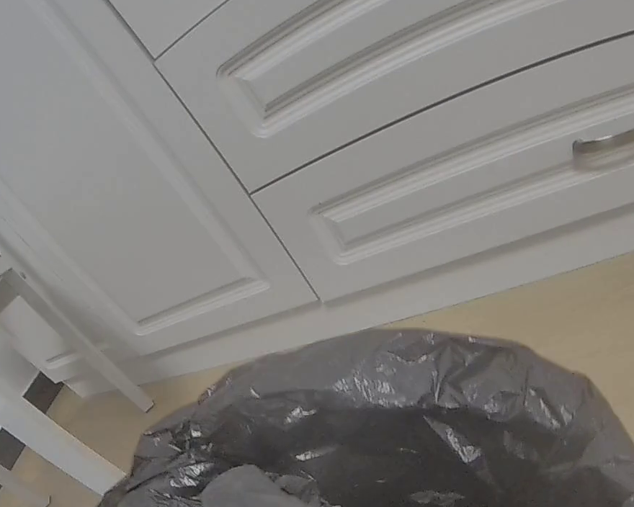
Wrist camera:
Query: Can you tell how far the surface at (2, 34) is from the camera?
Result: 33.3 centimeters
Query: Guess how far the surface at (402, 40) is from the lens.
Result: 33.1 centimeters
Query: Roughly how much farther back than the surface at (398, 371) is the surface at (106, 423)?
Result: 54.1 centimeters
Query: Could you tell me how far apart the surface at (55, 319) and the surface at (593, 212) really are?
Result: 79.7 centimeters
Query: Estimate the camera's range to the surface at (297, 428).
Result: 16.6 centimeters
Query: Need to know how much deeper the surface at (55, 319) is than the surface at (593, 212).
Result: 14.8 centimeters
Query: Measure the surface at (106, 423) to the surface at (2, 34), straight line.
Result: 75.8 centimeters
